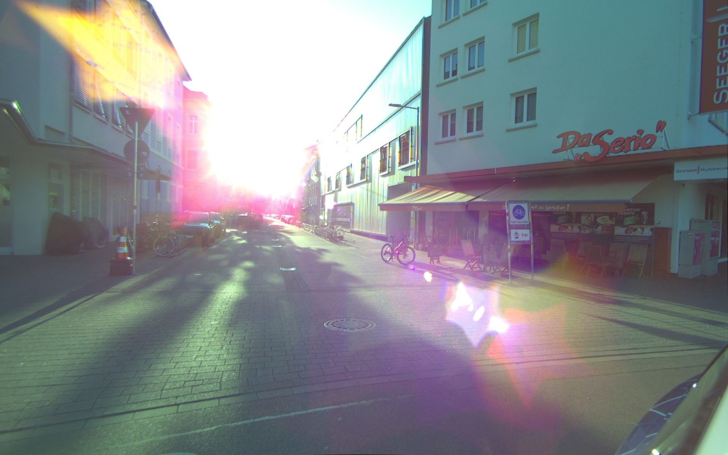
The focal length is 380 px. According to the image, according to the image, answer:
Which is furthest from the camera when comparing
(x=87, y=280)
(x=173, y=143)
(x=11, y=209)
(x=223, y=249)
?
(x=173, y=143)

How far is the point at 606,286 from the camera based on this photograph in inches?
367

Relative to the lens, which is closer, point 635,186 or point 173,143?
point 635,186

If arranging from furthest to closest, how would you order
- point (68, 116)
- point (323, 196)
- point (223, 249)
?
point (323, 196) → point (223, 249) → point (68, 116)

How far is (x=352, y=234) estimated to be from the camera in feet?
104

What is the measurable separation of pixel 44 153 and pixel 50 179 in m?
0.92

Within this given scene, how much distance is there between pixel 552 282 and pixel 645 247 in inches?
161

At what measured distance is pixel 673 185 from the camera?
11.4m

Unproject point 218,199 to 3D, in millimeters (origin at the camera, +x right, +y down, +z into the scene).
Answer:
(-21827, -3490, 58396)

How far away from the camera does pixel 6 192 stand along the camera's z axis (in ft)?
36.6

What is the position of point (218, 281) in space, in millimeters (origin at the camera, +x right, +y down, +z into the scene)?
(-3363, 1350, 9014)

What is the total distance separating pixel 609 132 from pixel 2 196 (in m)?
19.2

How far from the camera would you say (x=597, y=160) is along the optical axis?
11.6 metres

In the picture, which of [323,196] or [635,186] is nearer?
[635,186]

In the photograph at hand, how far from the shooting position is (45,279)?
8.04 m

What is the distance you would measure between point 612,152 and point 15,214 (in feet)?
59.7

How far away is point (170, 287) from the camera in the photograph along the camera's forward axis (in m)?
7.99

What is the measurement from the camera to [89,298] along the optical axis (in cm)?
670

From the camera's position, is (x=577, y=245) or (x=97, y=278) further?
(x=577, y=245)

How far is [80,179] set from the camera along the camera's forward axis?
1404 centimetres

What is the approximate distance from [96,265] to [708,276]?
57.3 feet

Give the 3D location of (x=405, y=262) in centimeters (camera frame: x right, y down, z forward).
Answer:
(167, 140, 1368)

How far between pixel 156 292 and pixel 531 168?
12296 millimetres
